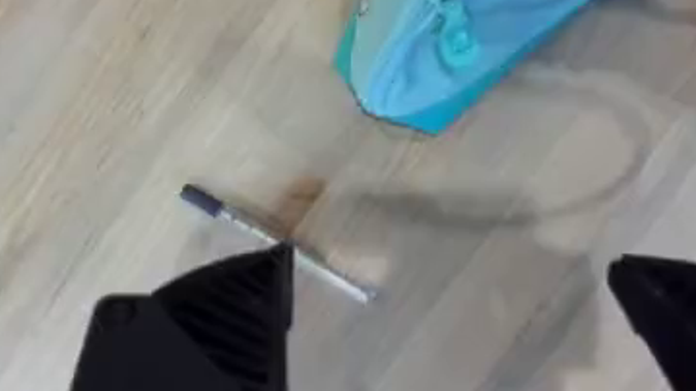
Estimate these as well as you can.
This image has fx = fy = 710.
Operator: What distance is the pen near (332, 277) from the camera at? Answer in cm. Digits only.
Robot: 40.8
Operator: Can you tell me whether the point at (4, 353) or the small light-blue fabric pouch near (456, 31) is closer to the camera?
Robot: small light-blue fabric pouch near (456, 31)
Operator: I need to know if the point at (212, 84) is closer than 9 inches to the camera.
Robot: nope
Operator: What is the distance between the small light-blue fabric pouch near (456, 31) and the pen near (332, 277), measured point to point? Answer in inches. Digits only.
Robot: 6.0
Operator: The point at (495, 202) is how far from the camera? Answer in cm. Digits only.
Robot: 41.4
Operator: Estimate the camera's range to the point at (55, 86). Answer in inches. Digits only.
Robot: 16.8
